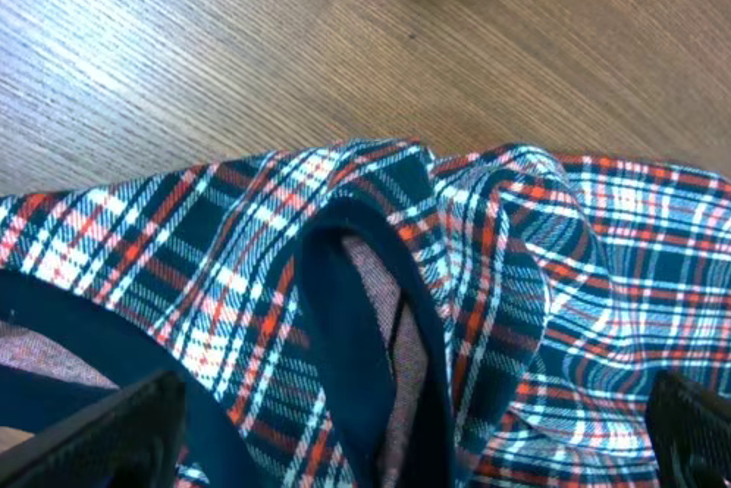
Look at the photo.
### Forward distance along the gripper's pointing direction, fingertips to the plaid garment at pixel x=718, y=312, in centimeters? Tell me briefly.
Around 19.2cm to go.

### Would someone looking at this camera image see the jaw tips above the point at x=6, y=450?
Yes.

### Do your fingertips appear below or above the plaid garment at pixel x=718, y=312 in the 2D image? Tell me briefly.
In the 2D image, the fingertips are below the plaid garment at pixel x=718, y=312.

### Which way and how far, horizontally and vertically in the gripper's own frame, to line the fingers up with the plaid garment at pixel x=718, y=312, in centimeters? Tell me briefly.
Move 20.2cm right and 12.2cm down.

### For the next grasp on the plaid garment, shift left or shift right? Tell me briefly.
Should be right.

